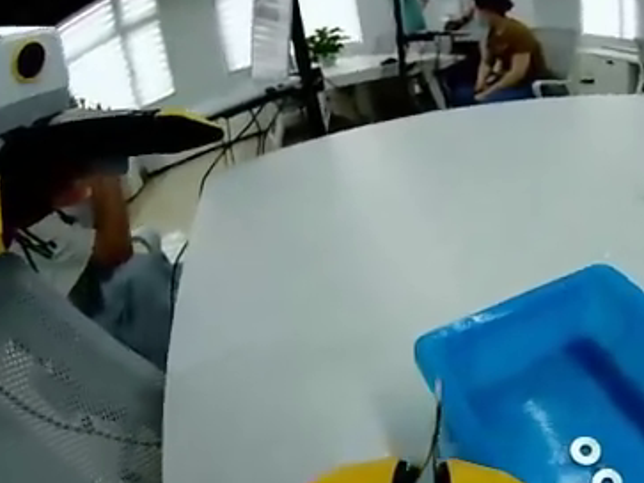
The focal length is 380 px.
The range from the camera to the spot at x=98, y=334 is 0.226 m.
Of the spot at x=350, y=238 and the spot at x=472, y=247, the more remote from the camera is the spot at x=350, y=238.
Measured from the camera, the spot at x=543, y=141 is 0.472 m away.
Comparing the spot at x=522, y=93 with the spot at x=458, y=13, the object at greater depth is the spot at x=458, y=13.
